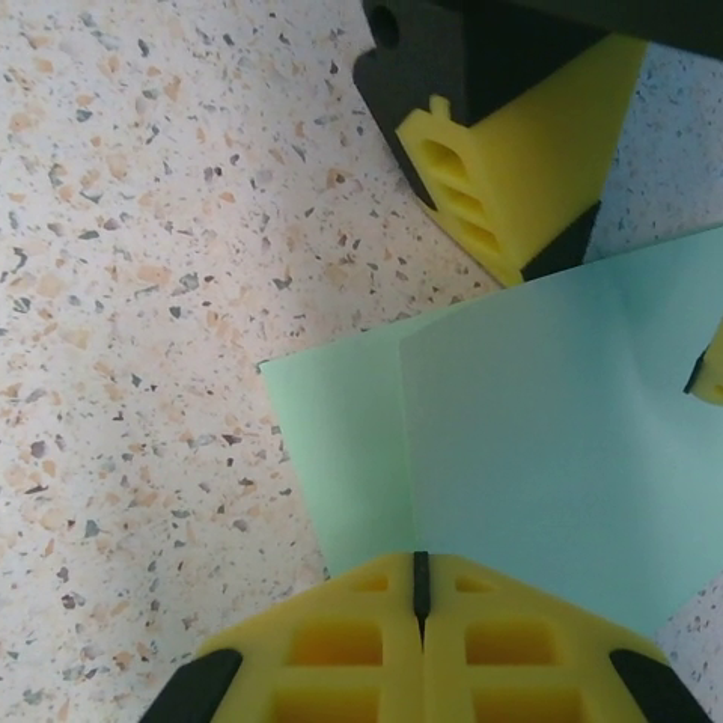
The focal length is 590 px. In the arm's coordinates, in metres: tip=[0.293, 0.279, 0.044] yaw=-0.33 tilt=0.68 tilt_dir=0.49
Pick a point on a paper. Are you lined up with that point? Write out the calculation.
Paper: pixel (568, 467)
Spot straight below the gripper: (341, 535)
Error right in the picture ≈ 0.060 m
Error up in the picture ≈ 0.010 m
Picture right, in the arm's axes = (cos(yaw), sin(yaw)) = (cos(-0.33), sin(-0.33)) = (0.946, -0.324)
Picture up, in the arm's axes = (-sin(yaw), cos(yaw)) = (0.324, 0.946)
Move = error right × picture right + error up × picture up = 0.060 × (0.946, -0.324) + 0.010 × (0.324, 0.946) = (0.060, -0.010) m
New position = tip + move = (0.293, 0.279) + (0.060, -0.010) = (0.353, 0.269) m
Length of the move = √(0.060² + (-0.010)²) = 0.061 m
Lined up (within 0.02 m)? 0.061 ≥ 0.02, so no
